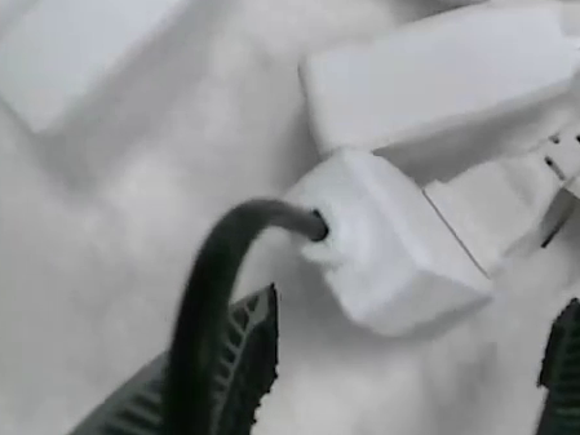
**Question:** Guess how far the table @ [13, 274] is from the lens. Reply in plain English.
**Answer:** The camera sees the table @ [13, 274] at a depth of 138 millimeters.

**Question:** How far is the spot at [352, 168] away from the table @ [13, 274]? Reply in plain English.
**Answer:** The distance from the spot at [352, 168] to the table @ [13, 274] is 86 millimeters.

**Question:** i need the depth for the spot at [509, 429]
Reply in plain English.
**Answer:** The spot at [509, 429] lies at roughly 144 millimeters from the camera.

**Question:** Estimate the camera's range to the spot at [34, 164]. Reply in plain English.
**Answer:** The z-distance from the camera to the spot at [34, 164] is 129 millimeters.

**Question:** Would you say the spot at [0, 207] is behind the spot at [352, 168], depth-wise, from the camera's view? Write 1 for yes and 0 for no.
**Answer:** 1

